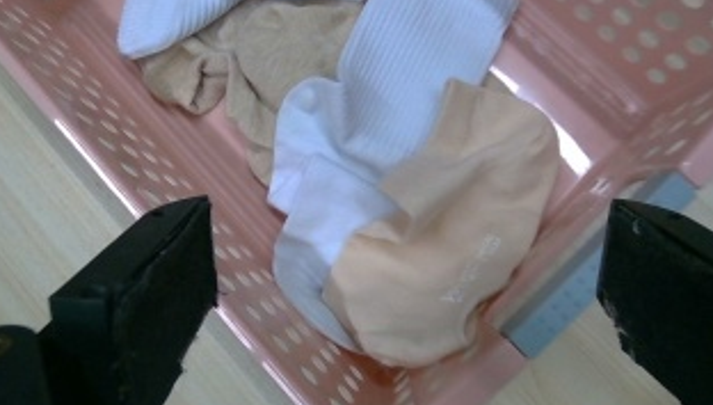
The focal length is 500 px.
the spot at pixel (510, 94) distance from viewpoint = 0.242 m
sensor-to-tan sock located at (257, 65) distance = 0.245 m
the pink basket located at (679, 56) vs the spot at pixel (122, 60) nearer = the pink basket located at (679, 56)
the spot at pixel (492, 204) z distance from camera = 0.227 m
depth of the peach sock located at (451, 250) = 0.225 m
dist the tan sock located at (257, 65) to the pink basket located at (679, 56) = 0.190 m
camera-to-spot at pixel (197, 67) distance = 0.251 m
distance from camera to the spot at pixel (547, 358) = 0.237 m
